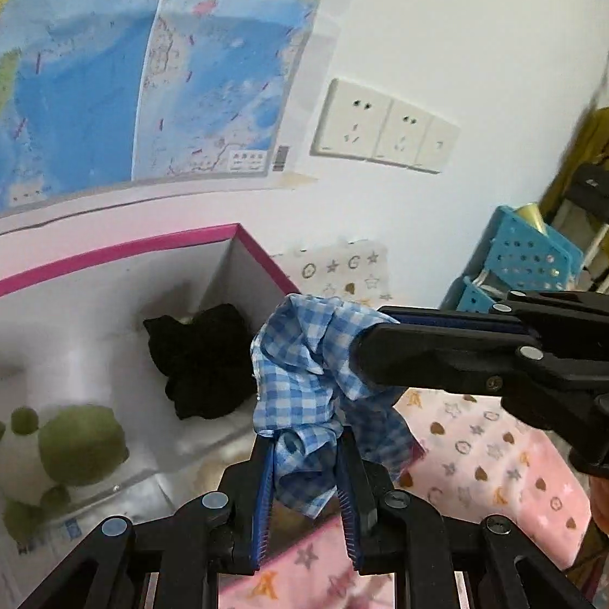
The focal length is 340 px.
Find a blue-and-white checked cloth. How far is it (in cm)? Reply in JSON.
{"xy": [310, 371], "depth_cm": 10.3}
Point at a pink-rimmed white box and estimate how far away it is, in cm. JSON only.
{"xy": [87, 265], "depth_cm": 21.3}
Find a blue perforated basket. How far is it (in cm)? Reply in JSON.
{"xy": [523, 251], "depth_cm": 63.7}
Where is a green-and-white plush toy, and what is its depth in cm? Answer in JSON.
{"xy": [49, 452], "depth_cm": 16.1}
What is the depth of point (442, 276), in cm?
72.4
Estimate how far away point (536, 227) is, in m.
0.598
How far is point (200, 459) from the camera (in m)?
0.239
